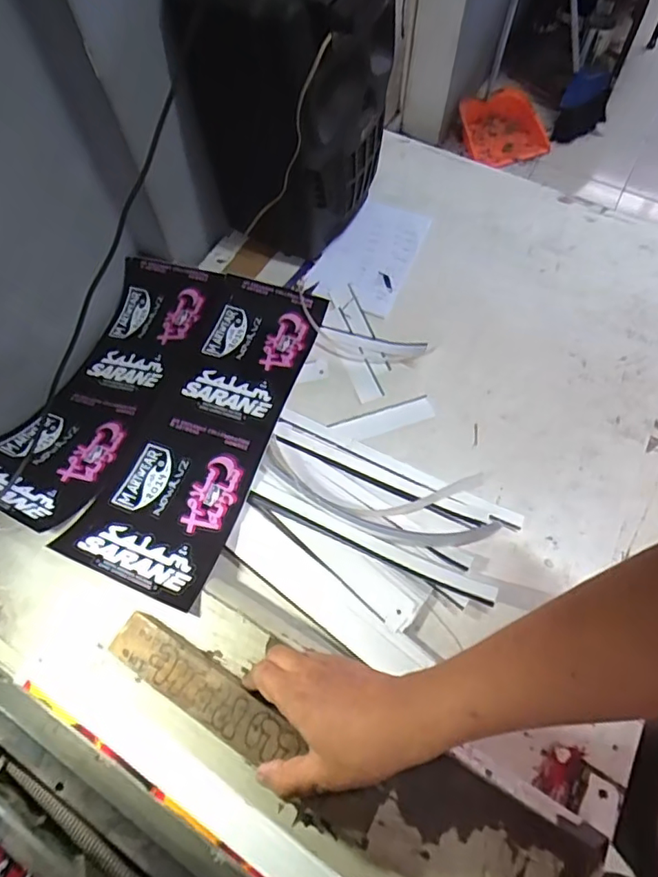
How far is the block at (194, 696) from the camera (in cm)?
46.5
